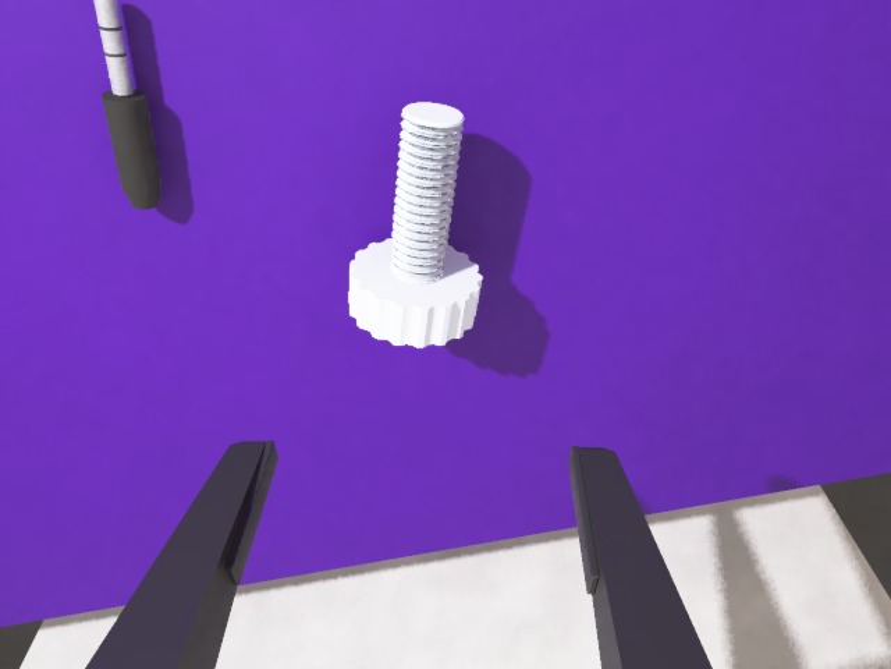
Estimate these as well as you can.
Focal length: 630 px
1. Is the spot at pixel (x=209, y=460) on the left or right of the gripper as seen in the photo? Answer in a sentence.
Aligning the TCP with the spot at pixel (x=209, y=460) requires a shift to the left.
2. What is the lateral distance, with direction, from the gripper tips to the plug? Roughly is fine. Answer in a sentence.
Seen from the wrist camera, the plug is offset from the fingertips by 10 centimeters to the left.
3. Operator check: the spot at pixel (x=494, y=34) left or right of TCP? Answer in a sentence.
In the photo, the spot at pixel (x=494, y=34) is found to the right of the gripper.
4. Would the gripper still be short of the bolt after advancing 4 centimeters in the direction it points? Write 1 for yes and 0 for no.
1
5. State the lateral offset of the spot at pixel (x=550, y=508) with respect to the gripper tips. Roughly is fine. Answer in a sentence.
Measured left/right from the fingertips, the spot at pixel (x=550, y=508) sits 6 centimeters to the right.
